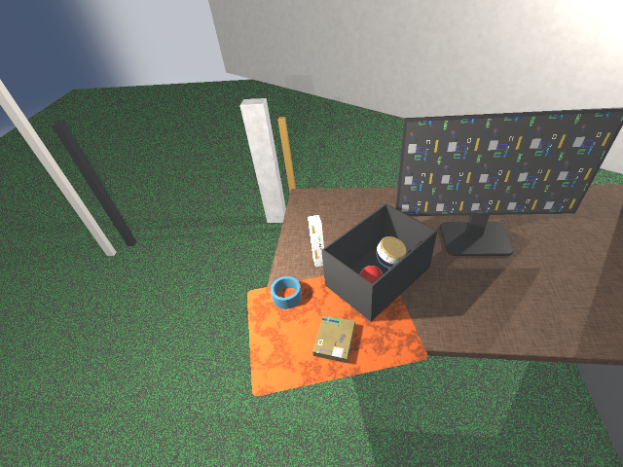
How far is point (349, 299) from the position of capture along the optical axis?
3.571 ft

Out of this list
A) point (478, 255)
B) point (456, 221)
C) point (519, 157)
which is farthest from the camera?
point (456, 221)

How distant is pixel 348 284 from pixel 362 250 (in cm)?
21.8

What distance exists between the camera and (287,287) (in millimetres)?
1183

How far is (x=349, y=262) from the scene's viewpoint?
120.6cm

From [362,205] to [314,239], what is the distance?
39.7cm

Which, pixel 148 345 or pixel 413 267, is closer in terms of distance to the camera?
pixel 413 267

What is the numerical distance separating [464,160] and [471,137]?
0.073m

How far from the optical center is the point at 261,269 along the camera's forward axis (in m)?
2.419

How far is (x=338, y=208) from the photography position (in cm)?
146.6

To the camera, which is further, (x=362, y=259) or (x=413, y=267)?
(x=362, y=259)

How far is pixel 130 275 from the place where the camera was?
2.491 metres

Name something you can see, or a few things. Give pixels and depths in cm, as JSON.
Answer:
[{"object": "box", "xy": [316, 238], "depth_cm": 115.1}, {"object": "monitor", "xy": [500, 169], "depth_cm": 106.6}]

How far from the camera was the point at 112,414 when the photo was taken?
5.866ft

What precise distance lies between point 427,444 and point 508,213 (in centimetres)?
108.5

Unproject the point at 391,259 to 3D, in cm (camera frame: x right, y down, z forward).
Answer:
(23.8, 7.6, 104.4)

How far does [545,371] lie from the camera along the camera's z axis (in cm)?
175.2

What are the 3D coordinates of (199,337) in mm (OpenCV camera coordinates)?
(-662, 610, 2075)
